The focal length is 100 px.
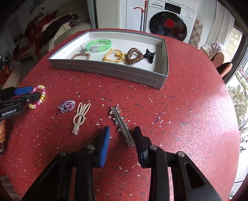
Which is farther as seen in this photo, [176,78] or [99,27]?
[99,27]

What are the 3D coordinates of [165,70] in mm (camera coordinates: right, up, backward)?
(83, 66, -157)

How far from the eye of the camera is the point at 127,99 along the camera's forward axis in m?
0.157

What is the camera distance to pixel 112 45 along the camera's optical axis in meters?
0.252

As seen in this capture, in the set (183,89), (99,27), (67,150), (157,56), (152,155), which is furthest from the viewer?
(99,27)

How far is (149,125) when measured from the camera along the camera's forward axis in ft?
0.440

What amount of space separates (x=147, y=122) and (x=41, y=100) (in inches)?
8.40

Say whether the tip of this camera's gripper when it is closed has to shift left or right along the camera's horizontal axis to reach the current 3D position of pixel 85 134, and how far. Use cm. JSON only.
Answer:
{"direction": "left", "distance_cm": 5.3}

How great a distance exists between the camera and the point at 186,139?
119 mm

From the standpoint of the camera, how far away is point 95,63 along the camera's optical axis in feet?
0.516

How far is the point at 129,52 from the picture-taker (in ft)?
0.644

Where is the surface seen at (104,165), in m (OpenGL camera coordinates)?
(-0.022, -0.080, -0.105)

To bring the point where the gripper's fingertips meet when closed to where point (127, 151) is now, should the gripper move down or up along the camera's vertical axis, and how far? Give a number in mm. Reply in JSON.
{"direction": "down", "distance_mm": 25}

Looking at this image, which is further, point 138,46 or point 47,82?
point 138,46

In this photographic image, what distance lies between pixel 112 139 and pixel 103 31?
36.0cm

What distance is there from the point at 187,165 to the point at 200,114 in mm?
140

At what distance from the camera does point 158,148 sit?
7.3 cm

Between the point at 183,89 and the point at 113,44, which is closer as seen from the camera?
the point at 183,89

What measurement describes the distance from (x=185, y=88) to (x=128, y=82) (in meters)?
0.127

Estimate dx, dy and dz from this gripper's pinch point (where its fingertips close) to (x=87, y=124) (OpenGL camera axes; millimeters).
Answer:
(-51, 8, -6)

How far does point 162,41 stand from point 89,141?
1.107 ft

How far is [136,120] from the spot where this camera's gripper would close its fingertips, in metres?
0.027

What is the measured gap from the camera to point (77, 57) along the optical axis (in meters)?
0.223

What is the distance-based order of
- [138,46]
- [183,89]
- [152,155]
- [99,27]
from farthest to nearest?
[99,27], [138,46], [183,89], [152,155]

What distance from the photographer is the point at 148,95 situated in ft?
0.527

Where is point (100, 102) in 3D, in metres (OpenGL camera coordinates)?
(-0.035, 0.005, -0.154)

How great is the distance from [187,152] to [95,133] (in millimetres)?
146
